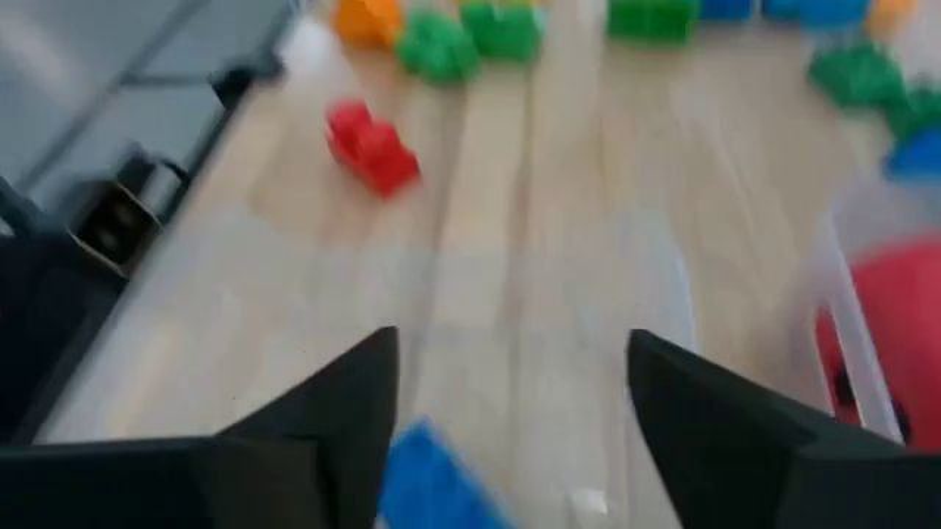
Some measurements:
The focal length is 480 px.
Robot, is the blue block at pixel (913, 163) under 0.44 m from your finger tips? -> yep
